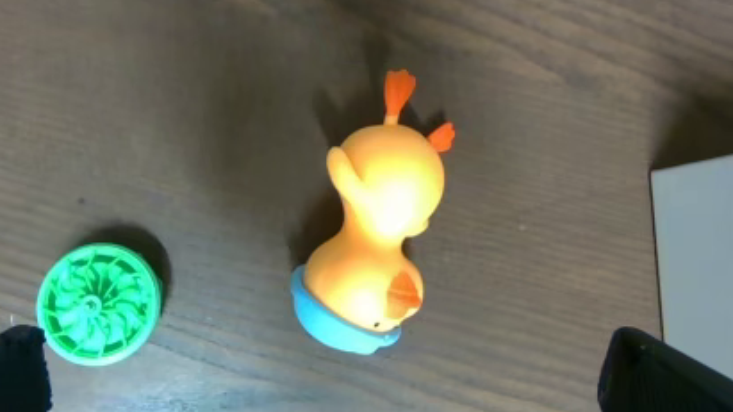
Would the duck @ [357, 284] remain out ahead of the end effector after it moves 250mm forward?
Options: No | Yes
No
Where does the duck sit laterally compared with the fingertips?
Right by 17mm.
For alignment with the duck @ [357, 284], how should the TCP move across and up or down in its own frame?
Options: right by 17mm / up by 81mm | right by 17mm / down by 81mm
right by 17mm / down by 81mm
